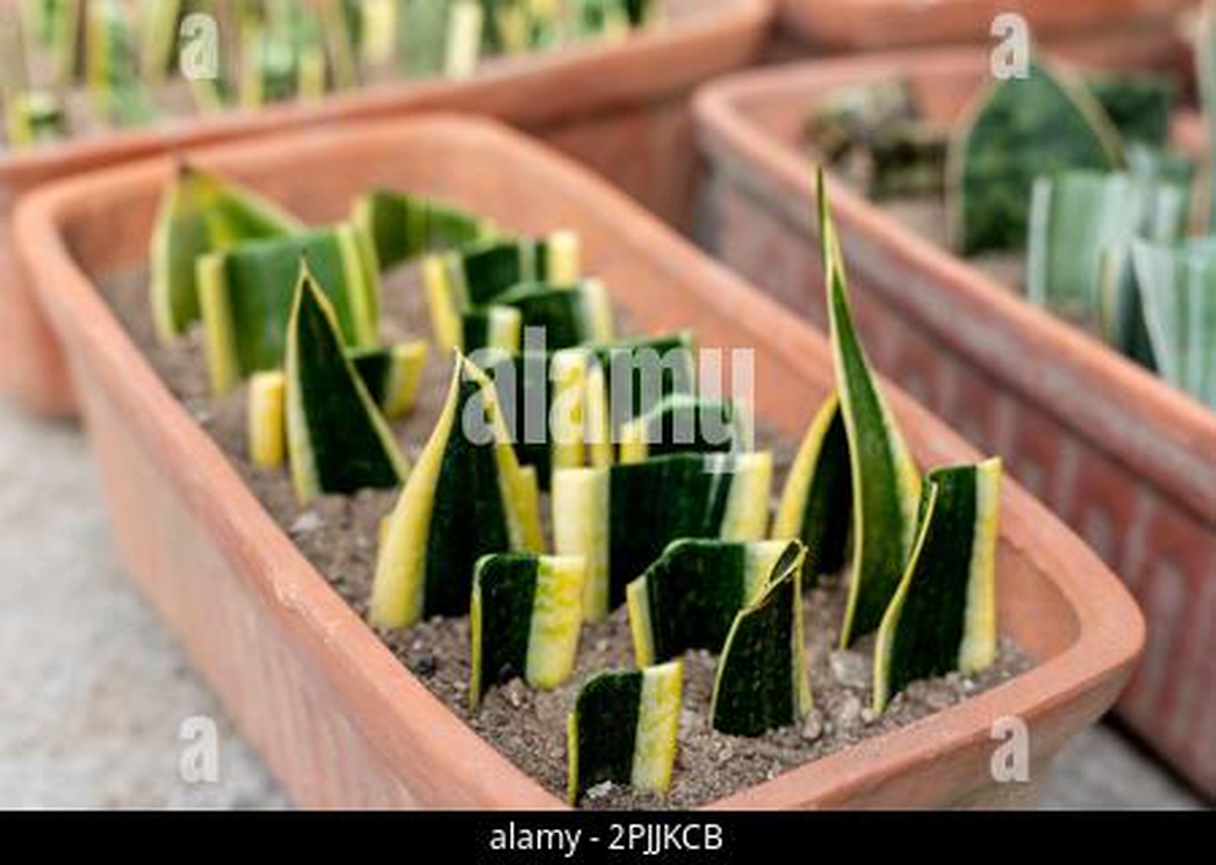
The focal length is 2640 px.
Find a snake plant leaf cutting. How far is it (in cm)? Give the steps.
Pixel: (868, 452)
Edges: (820, 177), (879, 620)
Span in pixels = sqrt((879 - 820)**2 + (620 - 177)**2) = 447 px
True span ~ 13.0 cm
Depth = focal length * true span / span in pixels = 2640 * 13.0 / 447 = 76.8 cm
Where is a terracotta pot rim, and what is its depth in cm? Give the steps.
Pixel: (382, 669)
Edges: (41, 295), (1120, 685)
Span in pixels = sqrt((1120 - 41)**2 + (685 - 295)**2) = 1147 px
True span ~ 32.2 cm
Depth = focal length * true span / span in pixels = 2640 * 32.2 / 1147 = 74.1 cm
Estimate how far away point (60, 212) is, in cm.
96.2
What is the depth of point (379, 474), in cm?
84.9
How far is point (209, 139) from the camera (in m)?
1.04
